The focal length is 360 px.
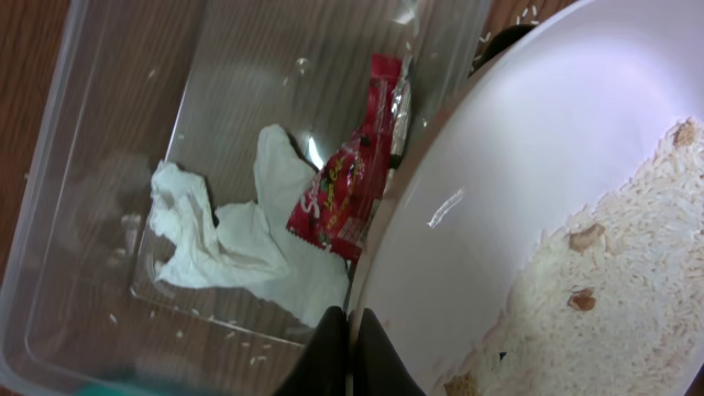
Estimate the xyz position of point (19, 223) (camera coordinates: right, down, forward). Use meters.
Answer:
(-0.252, 0.021, 0.270)

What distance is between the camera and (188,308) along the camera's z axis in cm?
27.7

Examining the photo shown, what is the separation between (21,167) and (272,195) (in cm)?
19.9

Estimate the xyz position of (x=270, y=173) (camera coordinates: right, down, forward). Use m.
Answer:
(-0.053, -0.016, 0.240)

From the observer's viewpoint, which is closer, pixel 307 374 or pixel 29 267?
pixel 307 374

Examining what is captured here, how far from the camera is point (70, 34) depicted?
0.263m

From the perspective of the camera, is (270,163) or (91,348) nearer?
(270,163)

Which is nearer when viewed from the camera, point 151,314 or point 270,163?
point 270,163

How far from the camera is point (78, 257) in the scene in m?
0.273

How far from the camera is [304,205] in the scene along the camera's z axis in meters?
0.238

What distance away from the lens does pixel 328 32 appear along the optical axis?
26.6 cm

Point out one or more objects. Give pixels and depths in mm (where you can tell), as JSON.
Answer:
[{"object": "clear tub", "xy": [66, 165]}, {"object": "tissue", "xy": [238, 248], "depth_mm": 256}, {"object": "white plate", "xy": [528, 165]}]

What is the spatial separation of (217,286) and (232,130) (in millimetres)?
116

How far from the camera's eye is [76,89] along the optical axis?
265 mm

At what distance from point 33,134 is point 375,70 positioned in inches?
10.25

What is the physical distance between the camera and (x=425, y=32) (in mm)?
268

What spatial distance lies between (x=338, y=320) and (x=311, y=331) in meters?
0.210

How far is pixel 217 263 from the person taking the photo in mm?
253
